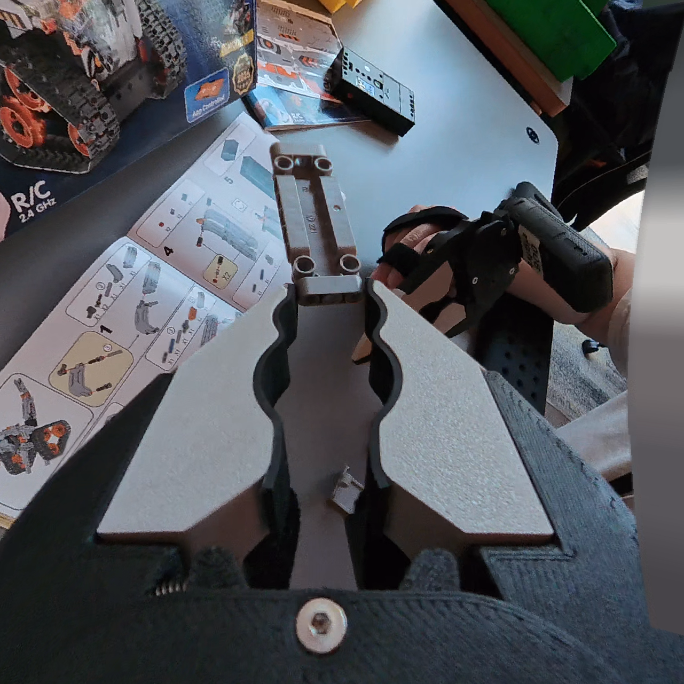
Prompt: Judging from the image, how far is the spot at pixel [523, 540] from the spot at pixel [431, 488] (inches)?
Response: 0.6 inches

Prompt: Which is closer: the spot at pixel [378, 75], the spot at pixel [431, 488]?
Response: the spot at pixel [431, 488]

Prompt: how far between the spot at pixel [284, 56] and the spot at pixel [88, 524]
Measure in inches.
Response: 20.3 inches

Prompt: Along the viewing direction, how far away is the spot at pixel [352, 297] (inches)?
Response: 5.7 inches

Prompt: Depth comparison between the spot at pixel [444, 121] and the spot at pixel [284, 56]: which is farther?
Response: the spot at pixel [444, 121]

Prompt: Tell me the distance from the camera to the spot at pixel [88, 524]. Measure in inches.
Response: 2.6 inches

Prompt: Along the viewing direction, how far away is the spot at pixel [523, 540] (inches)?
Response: 2.5 inches

